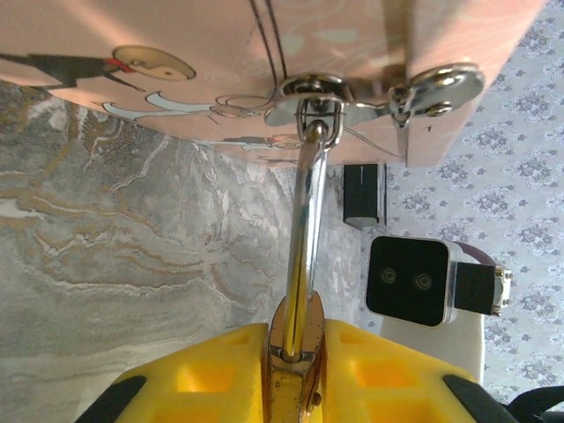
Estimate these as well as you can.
left-right and up-down from the tool axis to the pink tin at (221, 52) = 0.4 in left, 2.8 in up
lateral and vertical end effector move to the padlock at (300, 263) = 0.1 in right, 1.3 in up
three-part TCP move to the shiny clasp at (309, 96) = 0.1 in right, 2.5 in up, 0.1 in back
